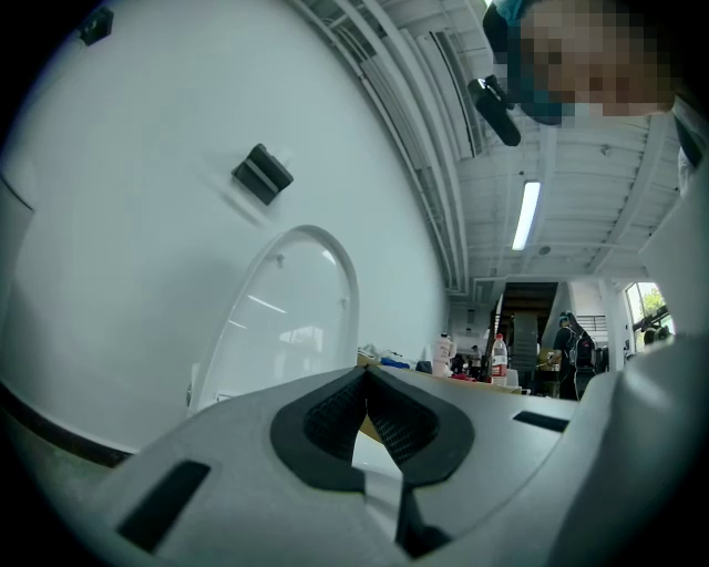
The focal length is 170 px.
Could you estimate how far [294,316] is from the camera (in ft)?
1.320

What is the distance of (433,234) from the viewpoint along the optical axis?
8.056 feet

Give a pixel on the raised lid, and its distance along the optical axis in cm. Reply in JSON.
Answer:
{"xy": [289, 322], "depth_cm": 38.9}

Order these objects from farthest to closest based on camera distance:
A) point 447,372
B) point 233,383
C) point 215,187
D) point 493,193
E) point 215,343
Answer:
point 493,193
point 447,372
point 215,187
point 233,383
point 215,343

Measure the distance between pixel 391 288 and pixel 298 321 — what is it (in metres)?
0.954

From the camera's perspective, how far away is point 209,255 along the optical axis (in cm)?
37.9

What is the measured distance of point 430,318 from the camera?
227.5 cm

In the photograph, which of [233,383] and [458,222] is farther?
[458,222]

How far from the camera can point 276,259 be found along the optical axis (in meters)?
0.381

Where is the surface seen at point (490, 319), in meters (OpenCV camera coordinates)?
(3.768, 1.034, 3.984)

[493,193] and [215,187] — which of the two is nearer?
[215,187]

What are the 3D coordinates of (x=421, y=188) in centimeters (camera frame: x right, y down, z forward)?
(75.5, -111.8, 175.7)

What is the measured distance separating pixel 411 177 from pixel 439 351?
1.948m

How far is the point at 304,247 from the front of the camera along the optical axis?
1.506ft

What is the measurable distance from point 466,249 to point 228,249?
312.8 centimetres

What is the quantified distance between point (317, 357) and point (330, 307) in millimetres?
154

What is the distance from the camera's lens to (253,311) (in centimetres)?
31.7

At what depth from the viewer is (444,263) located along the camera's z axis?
299.1 cm
